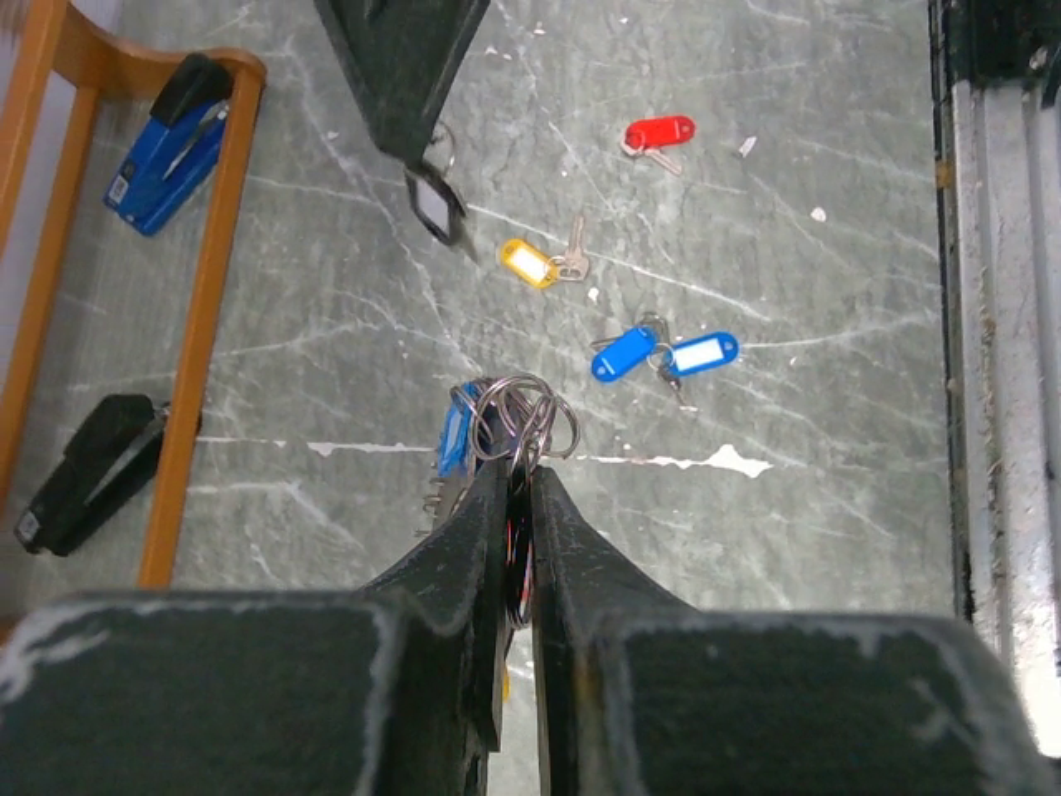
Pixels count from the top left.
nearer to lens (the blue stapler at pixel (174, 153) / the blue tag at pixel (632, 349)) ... the blue tag
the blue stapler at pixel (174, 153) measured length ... 15.0 centimetres
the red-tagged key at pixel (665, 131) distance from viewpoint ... 46.9 centimetres
